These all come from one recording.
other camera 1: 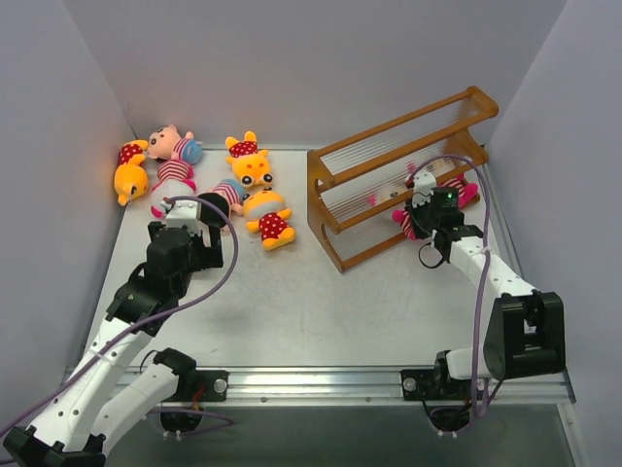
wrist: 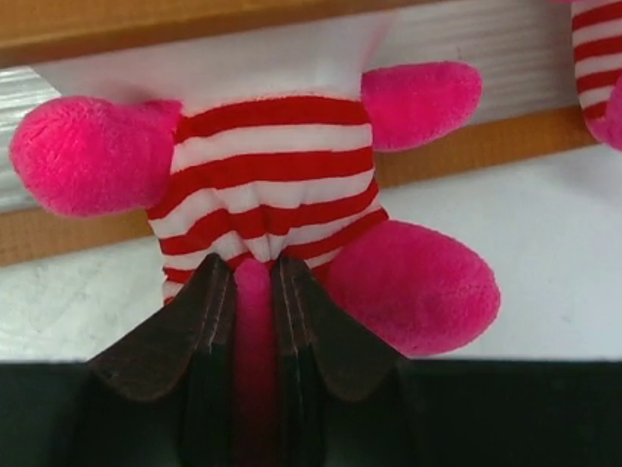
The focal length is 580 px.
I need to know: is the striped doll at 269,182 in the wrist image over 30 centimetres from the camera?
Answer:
Nope.
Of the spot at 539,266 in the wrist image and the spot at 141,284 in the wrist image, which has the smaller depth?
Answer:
spot at 141,284 in the wrist image
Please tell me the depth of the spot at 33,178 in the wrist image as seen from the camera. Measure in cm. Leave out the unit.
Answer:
11.7
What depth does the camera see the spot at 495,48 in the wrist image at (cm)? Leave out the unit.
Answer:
27.2
